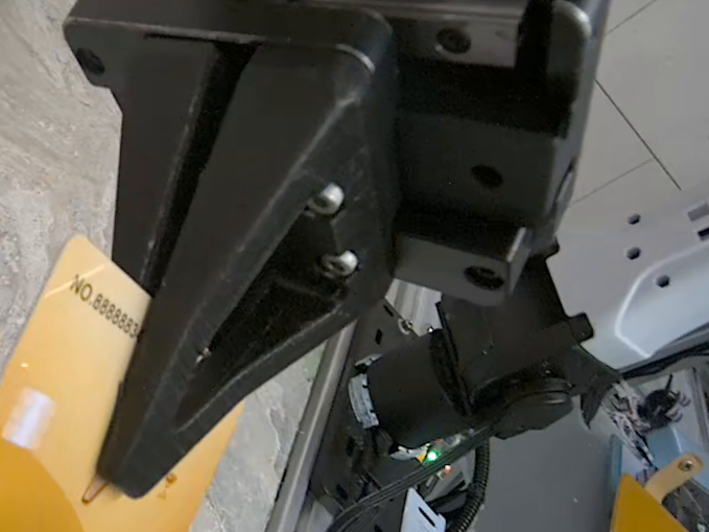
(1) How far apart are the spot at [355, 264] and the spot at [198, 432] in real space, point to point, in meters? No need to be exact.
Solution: 0.05m
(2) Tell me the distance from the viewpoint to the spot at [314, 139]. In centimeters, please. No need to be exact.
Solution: 12cm
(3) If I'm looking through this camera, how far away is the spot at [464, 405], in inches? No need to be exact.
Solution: 19in
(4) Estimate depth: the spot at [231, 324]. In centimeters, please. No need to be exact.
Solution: 16cm
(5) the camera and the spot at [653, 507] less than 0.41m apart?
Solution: nope
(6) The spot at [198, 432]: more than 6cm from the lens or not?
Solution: yep
